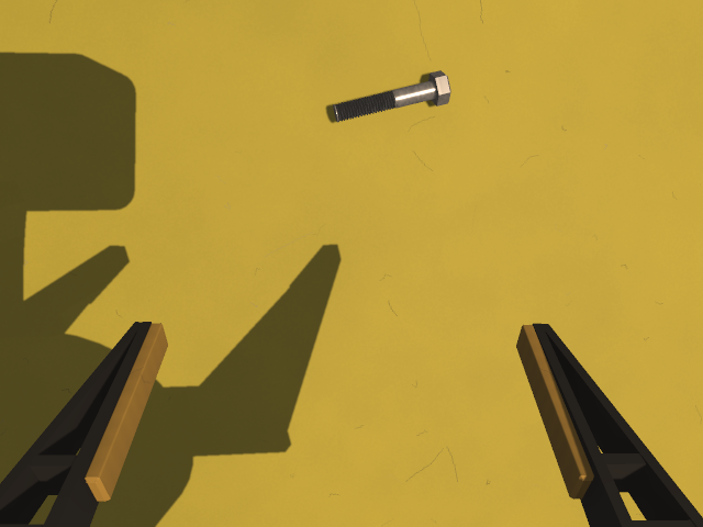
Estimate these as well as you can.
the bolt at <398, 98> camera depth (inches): 6.5
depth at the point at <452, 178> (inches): 7.0
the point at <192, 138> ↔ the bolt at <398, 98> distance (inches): 2.6
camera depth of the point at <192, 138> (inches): 6.6
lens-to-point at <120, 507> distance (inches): 7.1
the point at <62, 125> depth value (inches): 6.4
